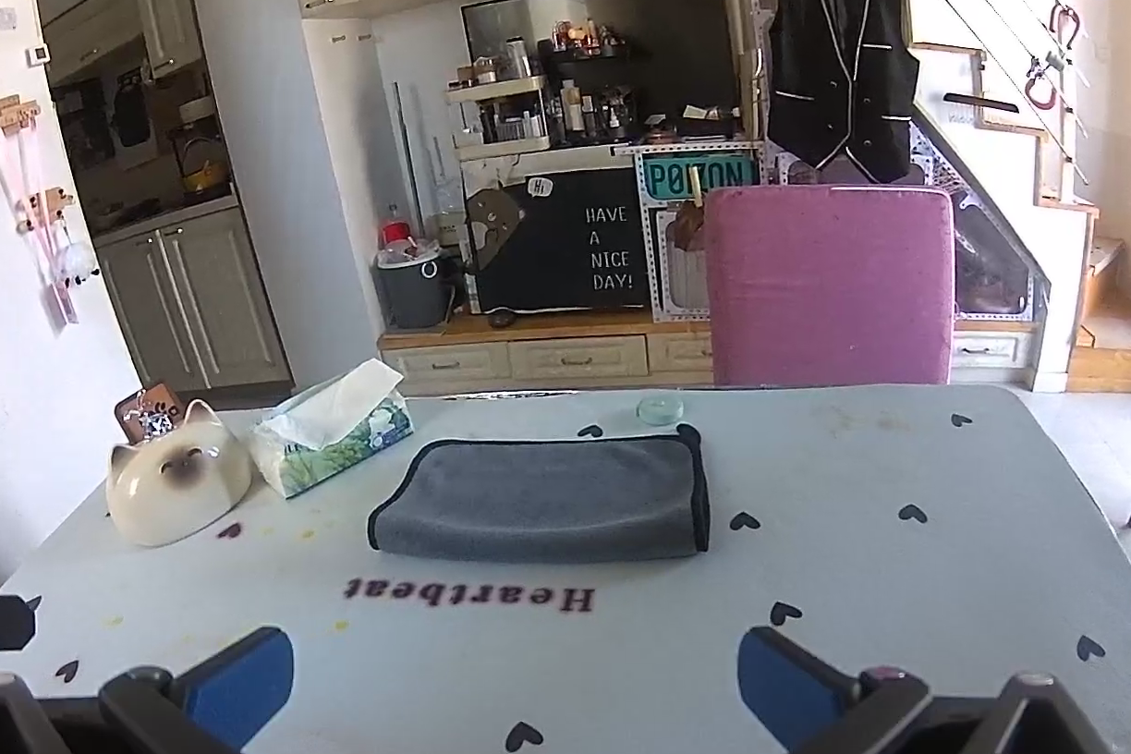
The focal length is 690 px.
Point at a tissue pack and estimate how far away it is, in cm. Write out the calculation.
Position in the image: (298, 444)
Edge pixels: (258, 465), (397, 392)
Span in pixels = √((397 - 258)² + (465 - 392)²) = 157 px
Real span ≈ 17.7 cm
Depth = focal length × real span / span in pixels = 690 × 17.7 / 157 = 77.8 cm
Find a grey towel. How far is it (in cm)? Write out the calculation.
Position in the image: (606, 499)
Edge pixels: (374, 511), (707, 490)
Span in pixels = √((707 - 374)² + (511 - 490)²) = 334 px
Real span ≈ 30.1 cm
Depth = focal length × real span / span in pixels = 690 × 30.1 / 334 = 62.2 cm
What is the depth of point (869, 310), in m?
1.78
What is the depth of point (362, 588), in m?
0.59
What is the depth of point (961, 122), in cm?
158.9
